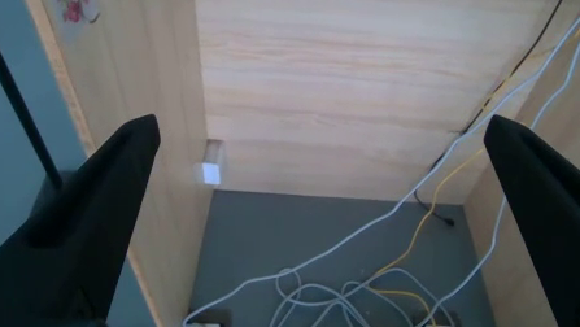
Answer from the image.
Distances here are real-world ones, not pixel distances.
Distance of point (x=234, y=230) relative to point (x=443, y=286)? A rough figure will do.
0.51 meters
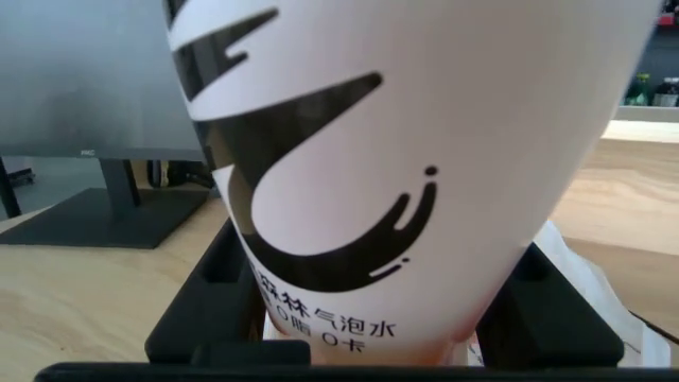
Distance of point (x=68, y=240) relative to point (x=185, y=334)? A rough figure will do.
0.56 meters
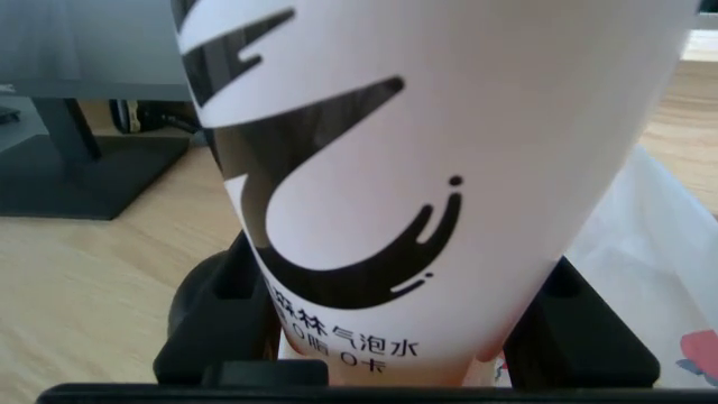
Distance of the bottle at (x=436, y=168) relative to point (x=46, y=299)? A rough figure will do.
0.38 meters
